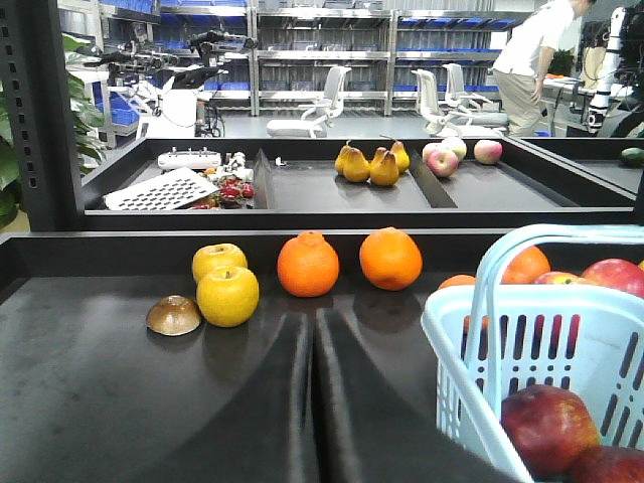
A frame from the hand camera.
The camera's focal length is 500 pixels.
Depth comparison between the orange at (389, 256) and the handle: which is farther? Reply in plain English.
The orange is more distant.
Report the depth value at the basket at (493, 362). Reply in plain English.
It's 0.328 m away.
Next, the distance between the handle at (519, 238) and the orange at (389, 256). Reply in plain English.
I'd say 0.415 m.
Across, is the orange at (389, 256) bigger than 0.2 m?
No.
